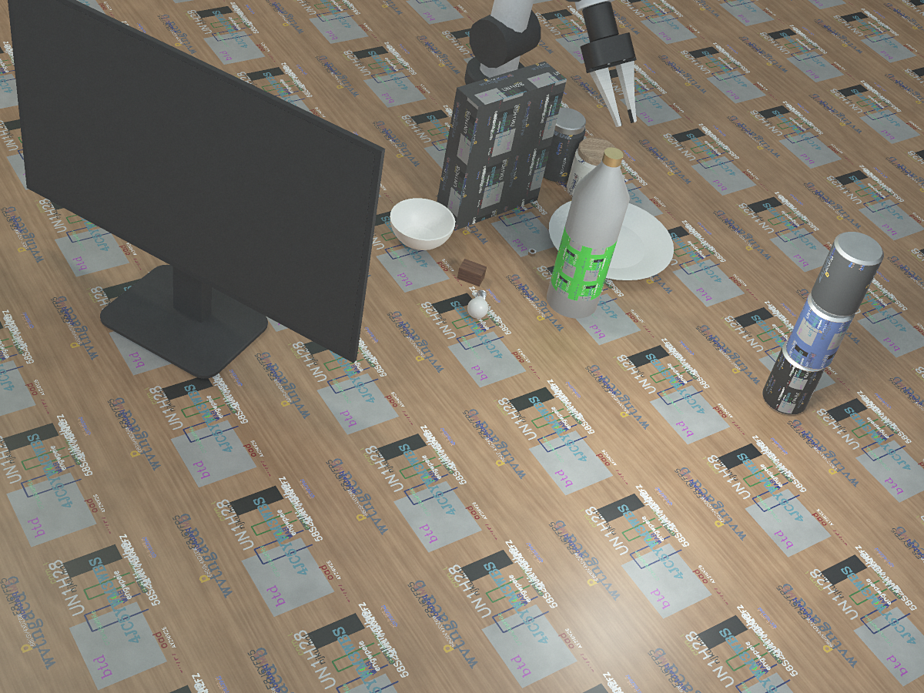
Tell me the width of the bowl at pixel (422, 223) in the real world. I need it in metres.
Answer: About 0.11 meters, judging by the image.
How wide is the bottle where the fingers would close on it, in metres?
Answer: It's about 0.09 meters across.
For this image, determine the depth of the can at pixel (790, 385). I need it in metres.
Answer: It's roughly 2.07 meters from the lens.
